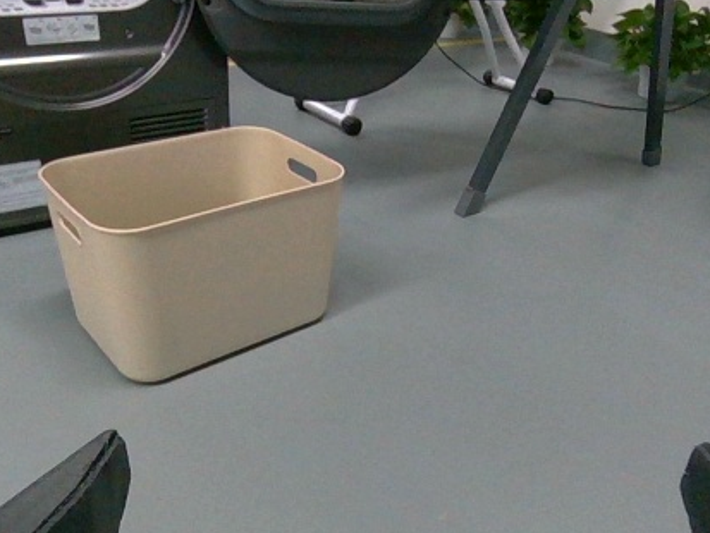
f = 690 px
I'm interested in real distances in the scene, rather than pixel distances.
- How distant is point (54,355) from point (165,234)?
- 11.7 in
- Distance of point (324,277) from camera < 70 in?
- yes
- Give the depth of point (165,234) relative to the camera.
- 33.3 in
